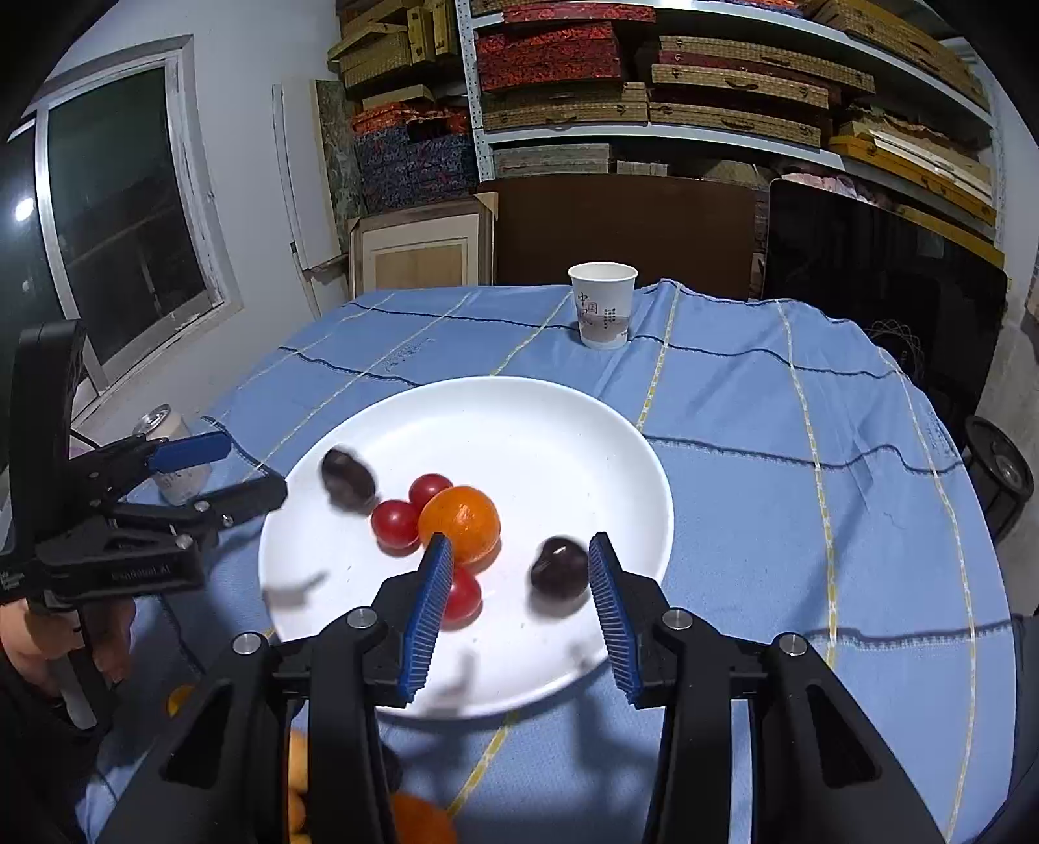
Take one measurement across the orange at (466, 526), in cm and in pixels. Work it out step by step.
Actual size ≈ 4.3 cm
Endpoints: (427, 504), (496, 543)
Size in the image = √((496 − 427)² + (543 − 504)²) = 79 px
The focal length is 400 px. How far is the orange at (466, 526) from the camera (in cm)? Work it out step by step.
Distance = focal length × actual size / size in the image = 400 × 4.3 / 79 = 21.8 cm
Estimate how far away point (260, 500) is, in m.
0.153
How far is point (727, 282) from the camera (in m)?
1.026
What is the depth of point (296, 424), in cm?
37.2
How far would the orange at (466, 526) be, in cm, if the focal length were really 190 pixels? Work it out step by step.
Distance = focal length × actual size / size in the image = 190 × 4.3 / 79 = 10.3 cm
